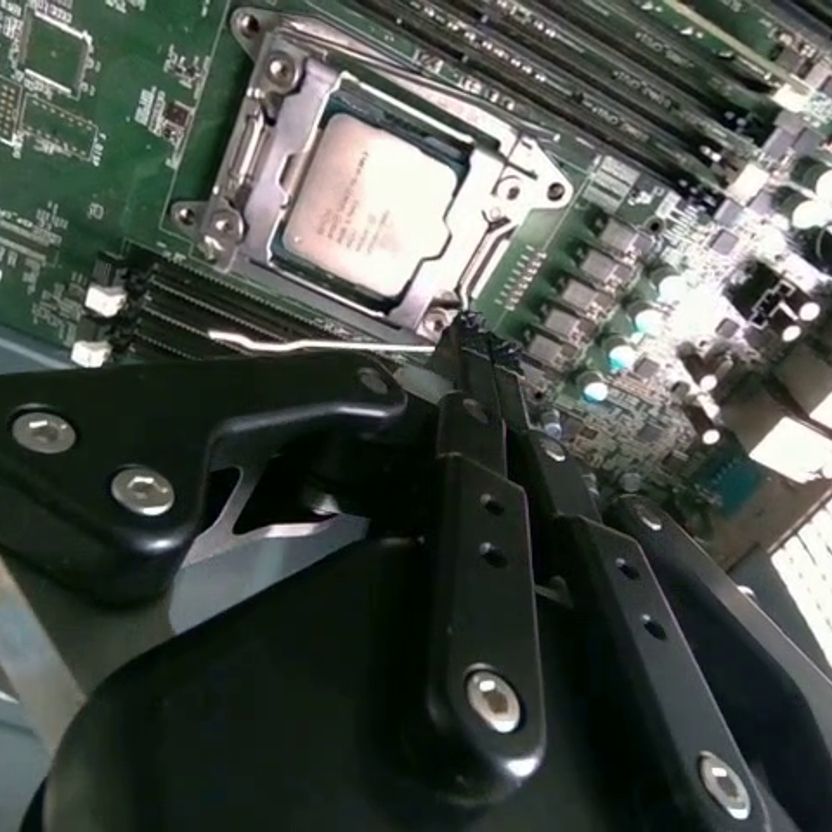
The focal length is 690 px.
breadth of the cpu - 43 mm
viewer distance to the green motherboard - 197 mm
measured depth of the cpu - 193 mm
